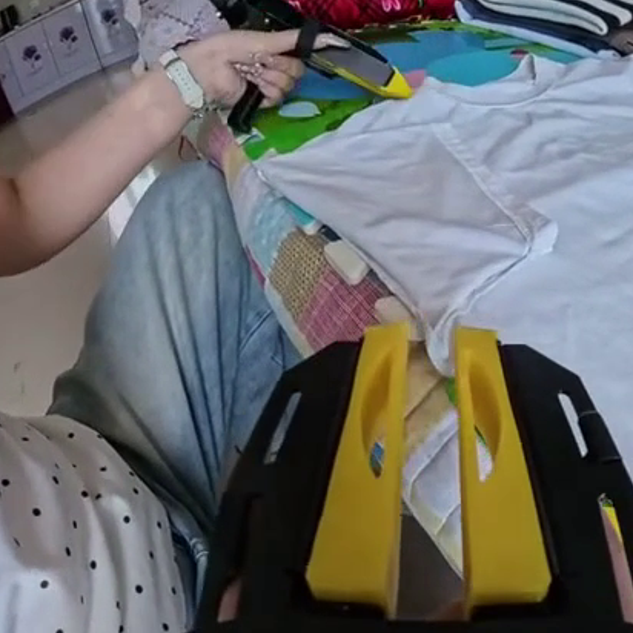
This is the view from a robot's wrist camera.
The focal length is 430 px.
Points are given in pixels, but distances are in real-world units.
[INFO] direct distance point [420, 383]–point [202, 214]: 16.0 inches.
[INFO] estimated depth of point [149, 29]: 26.5 inches.
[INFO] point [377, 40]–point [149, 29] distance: 16.3 inches.
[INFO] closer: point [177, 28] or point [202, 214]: Point [202, 214].
